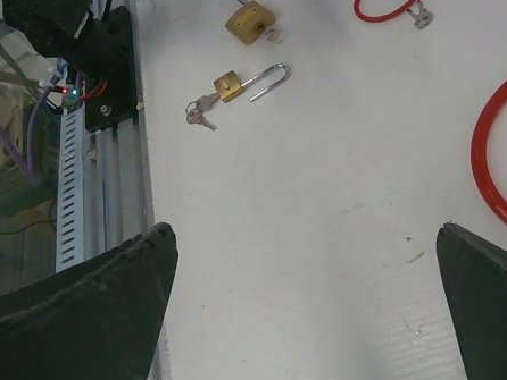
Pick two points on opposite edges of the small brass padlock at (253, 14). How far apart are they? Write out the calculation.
Real size: about 5.0 cm
Edges: (228, 19), (270, 11)
Apparent size = sqrt((270 - 228)^2 + (19 - 11)^2) = 43 px
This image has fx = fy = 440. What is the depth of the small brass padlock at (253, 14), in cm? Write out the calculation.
Distance from the camera = focal length * real size / apparent size = 440 * 5.0 / 43 = 51.2 cm
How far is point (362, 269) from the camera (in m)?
0.364
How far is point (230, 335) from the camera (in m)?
0.377
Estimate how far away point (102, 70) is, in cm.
55.1
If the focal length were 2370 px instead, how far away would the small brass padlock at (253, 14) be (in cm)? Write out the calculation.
Distance from the camera = focal length * real size / apparent size = 2370 * 5.0 / 43 = 275.6 cm
